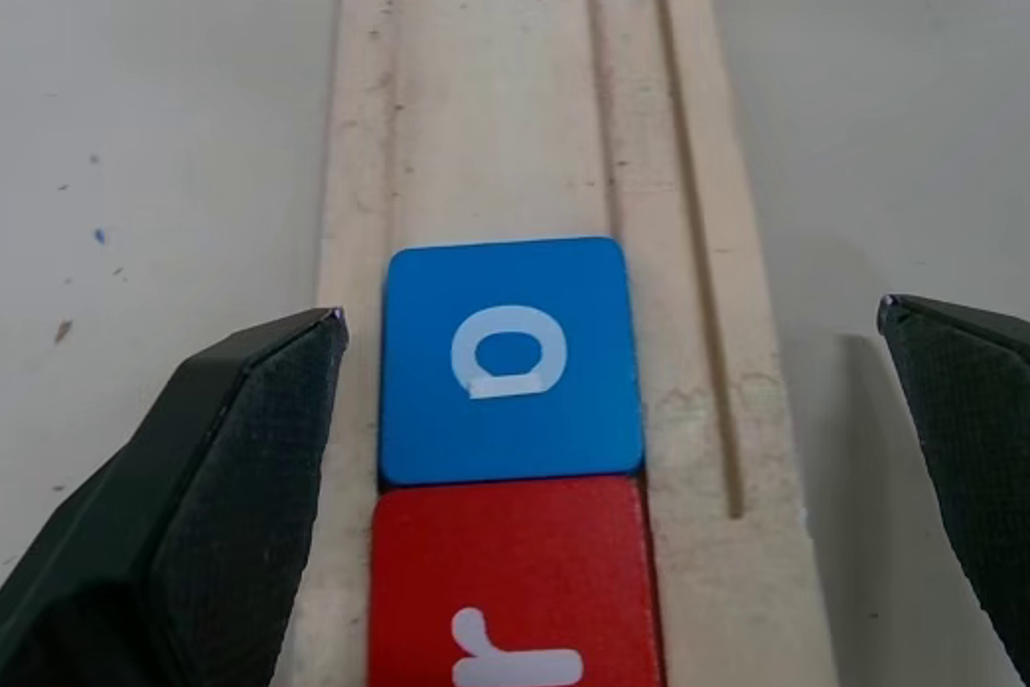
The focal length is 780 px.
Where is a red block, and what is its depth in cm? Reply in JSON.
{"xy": [514, 620], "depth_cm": 8.4}
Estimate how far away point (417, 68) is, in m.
0.127
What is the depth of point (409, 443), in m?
0.092
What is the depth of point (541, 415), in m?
0.093
